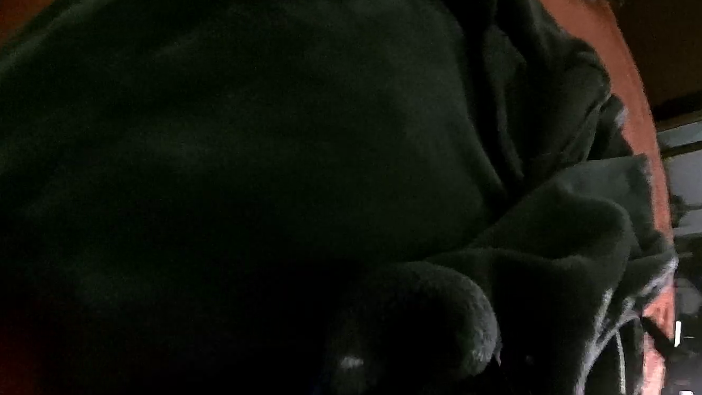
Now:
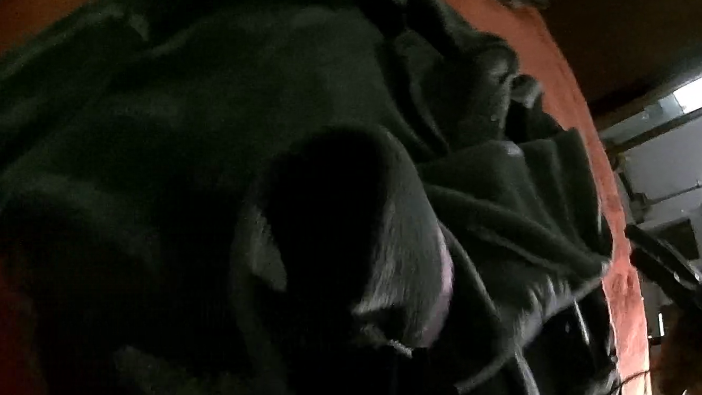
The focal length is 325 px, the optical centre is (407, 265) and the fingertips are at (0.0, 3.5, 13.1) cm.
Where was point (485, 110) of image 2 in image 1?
[569, 146]
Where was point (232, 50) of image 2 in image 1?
[275, 52]
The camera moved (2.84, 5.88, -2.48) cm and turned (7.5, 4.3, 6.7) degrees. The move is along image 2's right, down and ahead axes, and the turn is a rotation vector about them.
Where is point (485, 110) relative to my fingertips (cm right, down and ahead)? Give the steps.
Match in image 1: (569, 146)
Lens distortion: noticeable, but triangulation still works here
With the camera's turn undone = (569, 146) rotated by (-7.5, -4.3, -6.7) degrees = (523, 180)
Shift in y = 180 - 110 = 70 px
Pixels from centre = 180 - 265 = -85 px
Depth = (focal length · move down - pixels from centre · move ahead) / shift = (325 · 5.88 - (-85) · (-2.48)) / 70 = (1911 - 210.8) / 70 = 1700.2 / 70 = 24.3 cm
Right of the camera ≈ 6.5 cm
Down from the camera ≈ -12.9 cm
From the fingertips = (right, down, depth) - fingertips = (6.5, -12.9, 24.3) - (0.0, 3.5, 13.1) = (6.5, -16.4, 11.2) cm
Between the fingers? no
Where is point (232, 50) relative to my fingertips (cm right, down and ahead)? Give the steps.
Match in image 1: (275, 52)
Lens distortion: too large to triangulate
Depth ≈ 14.9 cm
Right of the camera ≈ -11.0 cm
Down from the camera ≈ -13.6 cm
From the fingertips = (right, down, depth) - fingertips = (-11.0, -13.6, 14.9) - (0.0, 3.5, 13.1) = (-11.0, -17.1, 1.8) cm
Between the fingers? no
